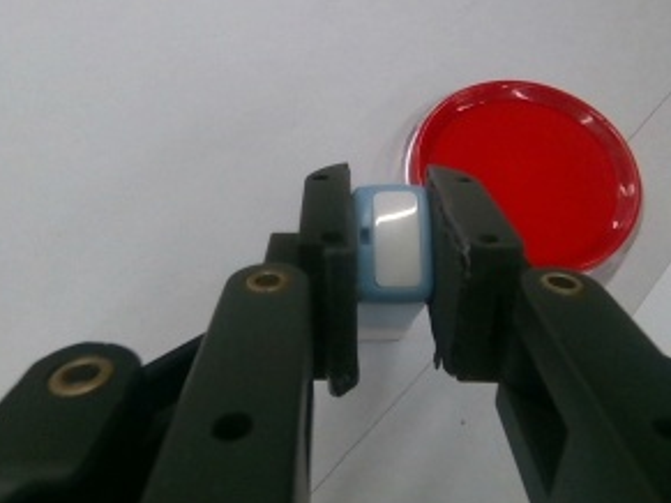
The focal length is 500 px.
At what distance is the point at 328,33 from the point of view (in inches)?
8.06

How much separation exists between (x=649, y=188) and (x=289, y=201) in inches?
5.06

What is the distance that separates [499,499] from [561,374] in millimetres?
91

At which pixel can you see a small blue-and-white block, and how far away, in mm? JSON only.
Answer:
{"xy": [390, 254], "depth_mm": 104}

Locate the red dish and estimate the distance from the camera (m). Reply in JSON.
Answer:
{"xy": [526, 169], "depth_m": 0.165}

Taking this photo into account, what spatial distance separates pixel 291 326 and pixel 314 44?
16.2 centimetres

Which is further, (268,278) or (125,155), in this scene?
(125,155)

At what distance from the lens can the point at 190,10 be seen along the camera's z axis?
0.210 meters

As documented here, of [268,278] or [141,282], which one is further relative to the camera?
[141,282]

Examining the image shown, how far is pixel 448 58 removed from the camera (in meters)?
0.199

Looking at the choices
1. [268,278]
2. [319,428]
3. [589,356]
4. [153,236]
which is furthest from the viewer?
[153,236]

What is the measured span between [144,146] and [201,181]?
0.026 m

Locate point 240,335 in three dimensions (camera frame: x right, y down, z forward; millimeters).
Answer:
(-13, 11, 68)

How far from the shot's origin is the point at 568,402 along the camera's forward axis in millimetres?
61

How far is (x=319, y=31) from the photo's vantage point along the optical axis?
205mm

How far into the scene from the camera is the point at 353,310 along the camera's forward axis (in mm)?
91

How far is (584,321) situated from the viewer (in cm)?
6.9

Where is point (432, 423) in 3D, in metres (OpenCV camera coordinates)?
(0.028, 0.050, 0.143)

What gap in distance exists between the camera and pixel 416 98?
0.628 feet
